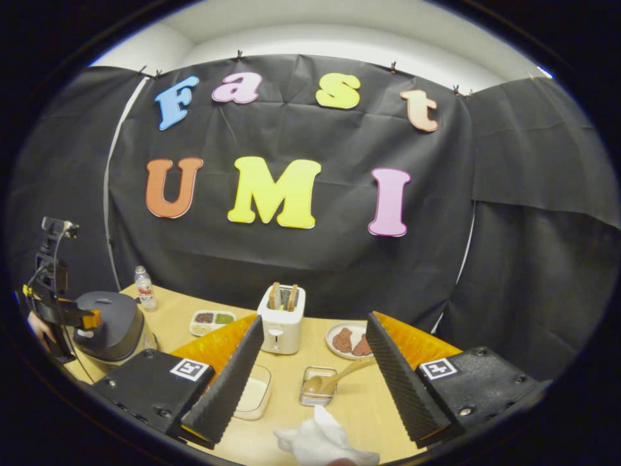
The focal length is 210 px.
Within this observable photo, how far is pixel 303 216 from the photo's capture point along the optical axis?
2.677ft

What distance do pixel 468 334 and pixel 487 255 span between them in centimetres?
41.8

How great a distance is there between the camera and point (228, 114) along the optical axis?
738 millimetres

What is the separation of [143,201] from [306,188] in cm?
77.5

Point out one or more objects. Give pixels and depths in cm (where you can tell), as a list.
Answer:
- worktop (359,407)
- wooden spoon (359,365): 30.4 cm

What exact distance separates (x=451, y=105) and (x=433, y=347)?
1277 millimetres

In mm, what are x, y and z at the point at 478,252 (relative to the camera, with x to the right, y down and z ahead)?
(756, 92, 709)

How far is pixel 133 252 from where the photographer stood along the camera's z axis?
2.443 ft

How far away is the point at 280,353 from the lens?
507 mm

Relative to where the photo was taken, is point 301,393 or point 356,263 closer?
point 301,393

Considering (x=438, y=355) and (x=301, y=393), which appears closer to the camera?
(x=438, y=355)

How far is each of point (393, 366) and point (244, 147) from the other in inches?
35.73

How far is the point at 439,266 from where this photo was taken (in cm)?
81.2

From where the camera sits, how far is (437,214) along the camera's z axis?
78.9 centimetres

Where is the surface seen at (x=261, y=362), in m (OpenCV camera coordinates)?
(-0.139, 0.410, 0.465)

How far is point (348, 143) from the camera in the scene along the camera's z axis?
2.595 feet

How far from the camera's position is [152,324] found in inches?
19.78
